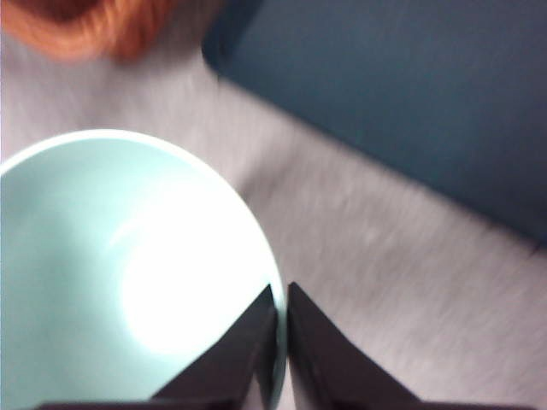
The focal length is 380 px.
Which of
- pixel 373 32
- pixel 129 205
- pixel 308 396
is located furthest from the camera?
pixel 373 32

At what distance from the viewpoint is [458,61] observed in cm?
23.2

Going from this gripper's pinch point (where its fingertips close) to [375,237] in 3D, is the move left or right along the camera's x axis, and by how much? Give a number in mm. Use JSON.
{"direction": "right", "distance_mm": 54}

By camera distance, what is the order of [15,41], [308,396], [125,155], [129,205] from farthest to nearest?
[15,41]
[129,205]
[125,155]
[308,396]

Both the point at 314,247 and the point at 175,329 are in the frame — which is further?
the point at 314,247

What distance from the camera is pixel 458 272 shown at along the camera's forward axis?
212 millimetres

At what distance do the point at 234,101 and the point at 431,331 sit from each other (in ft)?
0.604

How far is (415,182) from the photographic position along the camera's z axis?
222mm

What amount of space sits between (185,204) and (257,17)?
166 mm

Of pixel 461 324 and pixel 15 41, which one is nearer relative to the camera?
pixel 461 324

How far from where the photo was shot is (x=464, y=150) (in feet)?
0.722

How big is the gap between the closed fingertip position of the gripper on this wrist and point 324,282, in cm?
10.4

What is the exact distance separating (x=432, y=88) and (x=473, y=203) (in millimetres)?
73

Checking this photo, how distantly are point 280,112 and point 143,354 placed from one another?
6.28 inches

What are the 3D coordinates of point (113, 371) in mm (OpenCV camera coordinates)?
(-69, 69, 159)

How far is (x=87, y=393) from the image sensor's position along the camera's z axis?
0.498ft

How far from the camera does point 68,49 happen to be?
0.216 metres

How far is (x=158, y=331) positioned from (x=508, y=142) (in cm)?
20.7

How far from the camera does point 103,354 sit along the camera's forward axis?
16.2 centimetres

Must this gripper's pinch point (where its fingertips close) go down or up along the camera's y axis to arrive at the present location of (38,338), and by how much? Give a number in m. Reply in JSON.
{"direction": "down", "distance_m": 0.024}

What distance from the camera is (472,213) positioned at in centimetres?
21.6

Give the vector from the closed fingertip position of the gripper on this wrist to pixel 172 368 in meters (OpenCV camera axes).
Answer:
(-0.045, 0.038, 0.036)

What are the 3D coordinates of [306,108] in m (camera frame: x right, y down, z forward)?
(0.016, -0.060, 0.243)

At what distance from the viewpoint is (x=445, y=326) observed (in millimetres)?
207

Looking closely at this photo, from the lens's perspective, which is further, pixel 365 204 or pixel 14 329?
pixel 365 204

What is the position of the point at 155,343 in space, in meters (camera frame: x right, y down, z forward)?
(-0.053, 0.060, 0.165)

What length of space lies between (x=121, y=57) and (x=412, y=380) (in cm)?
27.0
